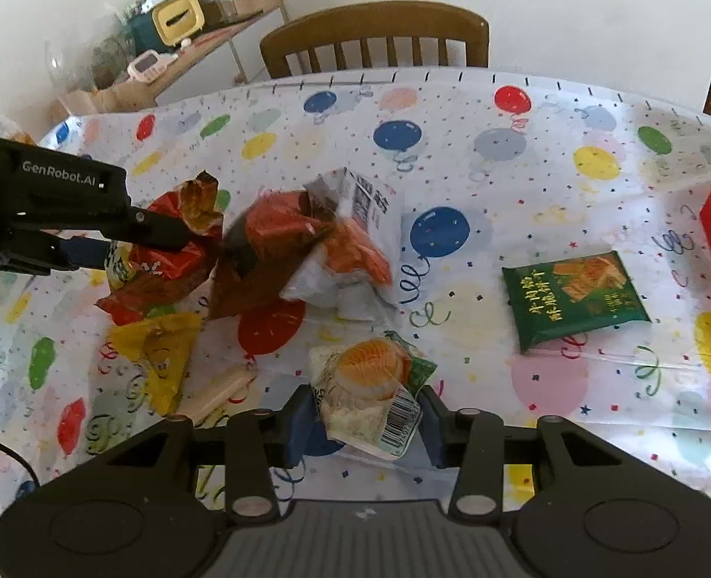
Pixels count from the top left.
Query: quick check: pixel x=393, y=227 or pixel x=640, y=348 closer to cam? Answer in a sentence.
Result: Pixel x=640, y=348 is nearer.
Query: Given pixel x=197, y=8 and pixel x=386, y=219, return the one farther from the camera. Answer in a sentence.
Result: I think pixel x=197, y=8.
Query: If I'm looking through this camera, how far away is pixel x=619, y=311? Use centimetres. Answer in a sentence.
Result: It's about 17.4 cm away.
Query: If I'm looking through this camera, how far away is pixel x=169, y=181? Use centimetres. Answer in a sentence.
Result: It's roughly 37.1 cm from the lens.
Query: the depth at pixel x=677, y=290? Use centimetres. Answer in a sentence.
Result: I'd estimate 18.0 cm.
